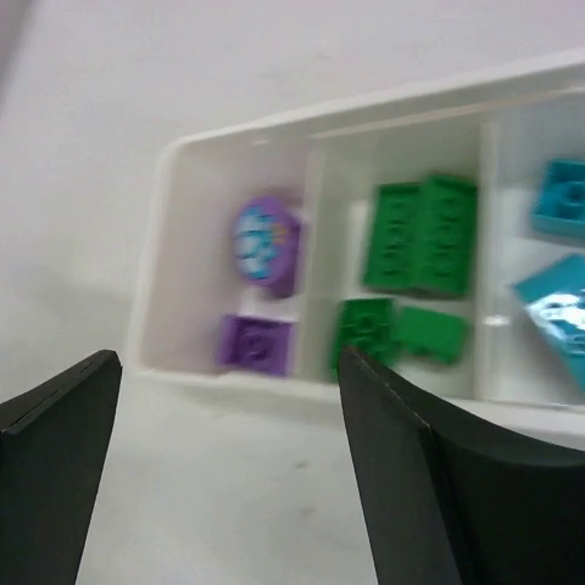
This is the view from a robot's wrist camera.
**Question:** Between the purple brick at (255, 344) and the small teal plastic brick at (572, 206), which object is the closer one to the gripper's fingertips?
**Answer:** The purple brick.

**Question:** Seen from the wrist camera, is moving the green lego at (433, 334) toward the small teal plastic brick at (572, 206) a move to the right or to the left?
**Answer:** Right.

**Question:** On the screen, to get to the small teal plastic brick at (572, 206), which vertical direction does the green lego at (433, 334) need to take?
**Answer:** Up.

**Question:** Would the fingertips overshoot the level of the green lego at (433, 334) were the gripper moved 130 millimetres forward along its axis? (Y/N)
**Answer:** Y.

